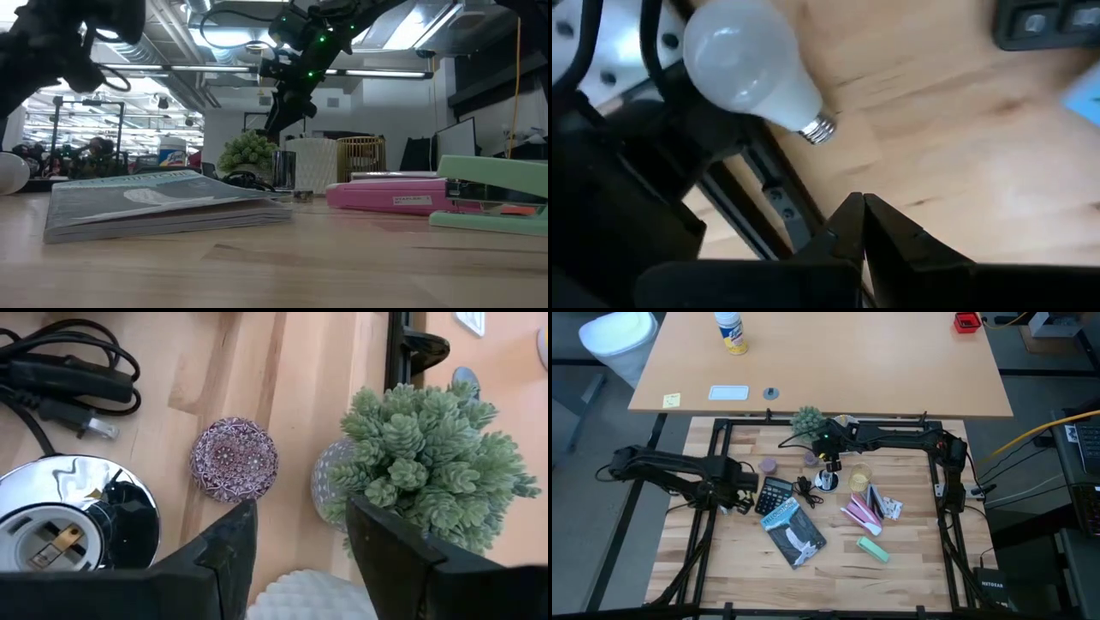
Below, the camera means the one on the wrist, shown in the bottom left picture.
Operator question: how far should I jog the arm left/right and up/down to center on the potted plant at (419,457)? A rough figure will do.
Answer:
right: 8 centimeters and up: 0 centimeters
Project the fingertip-to-purple disc at (233,457) vector onto the approach axis: how long is it? A rough figure will do.
Answer:
9 centimeters
Left or right of the claw is the purple disc at (233,457)?
Answer:
left
What's the along-axis gap between the gripper tips and the potted plant at (419,457)? A rough figure will do.
Answer:
6 centimeters
